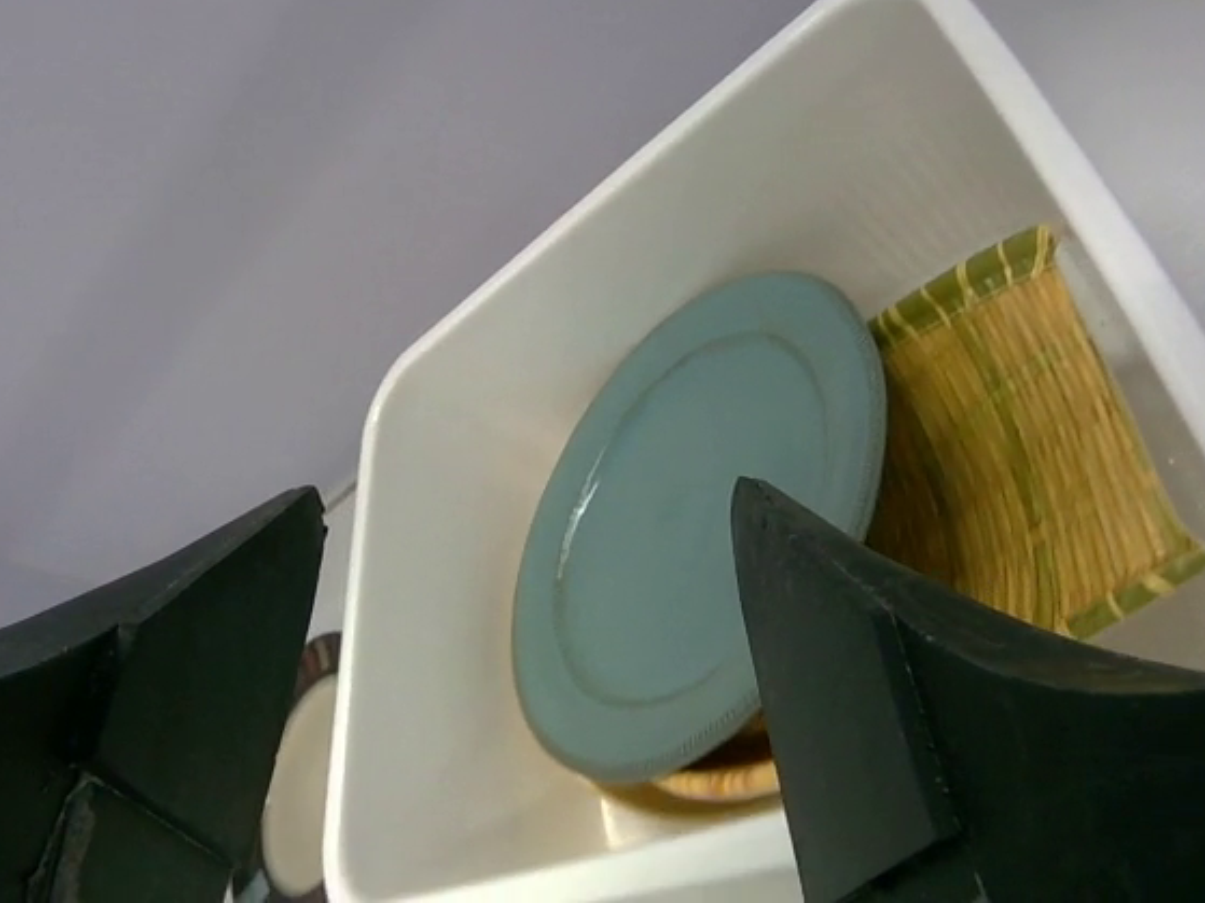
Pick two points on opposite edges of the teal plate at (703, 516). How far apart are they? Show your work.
Real size ~ 21.2 cm
Edges: (554, 756), (835, 289)
Size in pixels = sqrt((835 - 554)**2 + (756 - 289)**2) = 545 px
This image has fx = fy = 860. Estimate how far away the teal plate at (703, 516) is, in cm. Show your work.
Depth = focal length * real size / size in pixels = 860 * 21.2 / 545 = 33.5 cm
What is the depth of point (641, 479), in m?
0.396
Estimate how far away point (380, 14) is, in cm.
52.2
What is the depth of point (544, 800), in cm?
40.4
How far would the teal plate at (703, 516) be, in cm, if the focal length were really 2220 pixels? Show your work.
Depth = focal length * real size / size in pixels = 2220 * 21.2 / 545 = 86.4 cm
